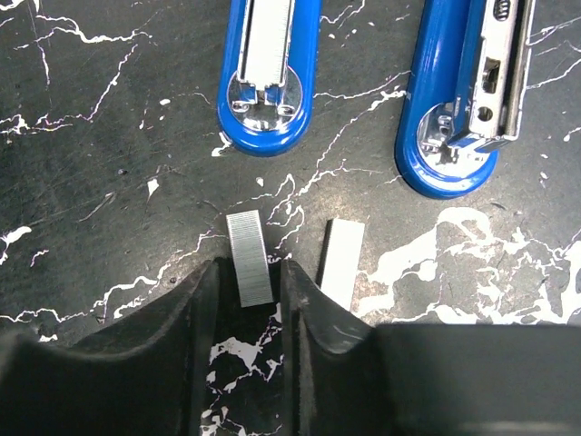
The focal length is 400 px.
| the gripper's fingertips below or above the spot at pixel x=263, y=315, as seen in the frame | above |
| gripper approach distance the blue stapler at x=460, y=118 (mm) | 26 |
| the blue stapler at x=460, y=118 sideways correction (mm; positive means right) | +72 |
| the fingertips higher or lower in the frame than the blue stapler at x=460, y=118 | lower |
